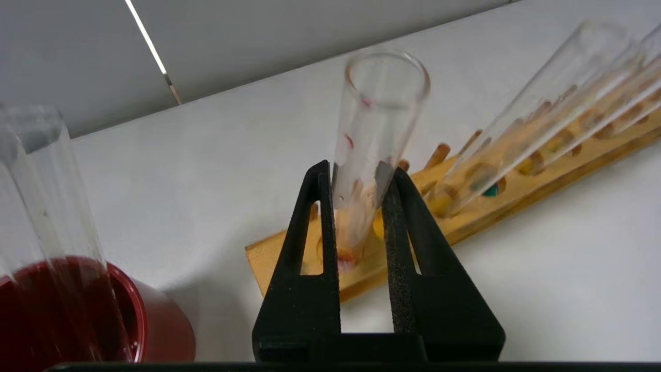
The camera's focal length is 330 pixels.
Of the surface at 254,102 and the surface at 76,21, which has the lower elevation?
The surface at 254,102
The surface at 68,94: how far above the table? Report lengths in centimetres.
~3.9 cm
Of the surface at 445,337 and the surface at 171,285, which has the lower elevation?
The surface at 171,285
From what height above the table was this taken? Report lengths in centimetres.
~24.5 cm
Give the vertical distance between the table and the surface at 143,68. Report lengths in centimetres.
~4.2 cm
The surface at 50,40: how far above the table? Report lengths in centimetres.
~8.4 cm
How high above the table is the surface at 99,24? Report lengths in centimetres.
~8.6 cm
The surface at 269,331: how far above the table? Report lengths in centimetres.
~17.0 cm
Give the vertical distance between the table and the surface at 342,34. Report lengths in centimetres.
~1.6 cm
